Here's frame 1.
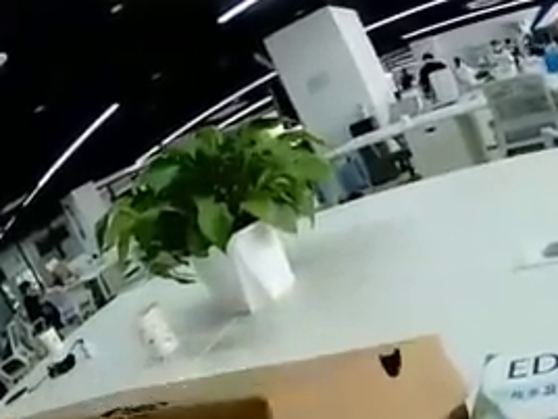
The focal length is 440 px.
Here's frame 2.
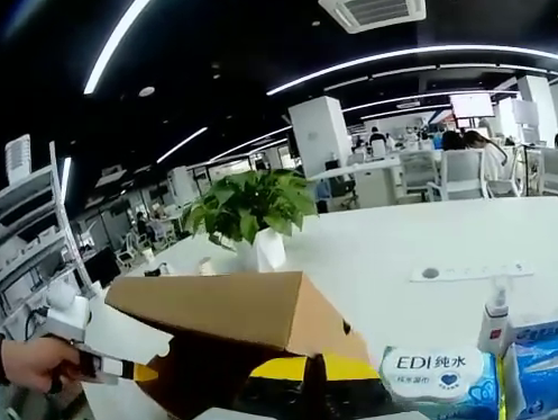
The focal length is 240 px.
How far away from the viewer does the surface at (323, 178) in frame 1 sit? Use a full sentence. The surface at (323, 178) in frame 1 sits 68.0 centimeters from the camera.
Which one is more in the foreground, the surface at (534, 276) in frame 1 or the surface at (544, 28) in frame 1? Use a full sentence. Between the surface at (534, 276) in frame 1 and the surface at (544, 28) in frame 1, the lens is nearest to the surface at (534, 276) in frame 1.
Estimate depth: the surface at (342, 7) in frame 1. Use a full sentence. In camera coordinates, the surface at (342, 7) in frame 1 has a depth of 553.1 centimeters.
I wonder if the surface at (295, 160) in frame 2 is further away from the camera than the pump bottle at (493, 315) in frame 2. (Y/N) Y
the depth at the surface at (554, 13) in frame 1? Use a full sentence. The distance from the camera to the surface at (554, 13) in frame 1 comes out to 506.8 centimeters.
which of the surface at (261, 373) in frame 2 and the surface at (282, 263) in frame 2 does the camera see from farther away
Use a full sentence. Looking at the surface at (261, 373) in frame 2 and the surface at (282, 263) in frame 2, the one further back is the surface at (282, 263) in frame 2.
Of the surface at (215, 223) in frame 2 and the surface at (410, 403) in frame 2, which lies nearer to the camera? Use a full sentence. From the camera's viewpoint, the closer of the surface at (215, 223) in frame 2 and the surface at (410, 403) in frame 2 is the surface at (410, 403) in frame 2.
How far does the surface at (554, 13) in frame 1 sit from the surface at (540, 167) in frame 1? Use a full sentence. The straight-line distance between the surface at (540, 167) in frame 1 and the surface at (554, 13) in frame 1 is 615.4 centimeters.
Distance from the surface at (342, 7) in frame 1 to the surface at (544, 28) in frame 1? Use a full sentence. From the surface at (544, 28) in frame 1 to the surface at (342, 7) in frame 1 it is 285.5 centimeters.
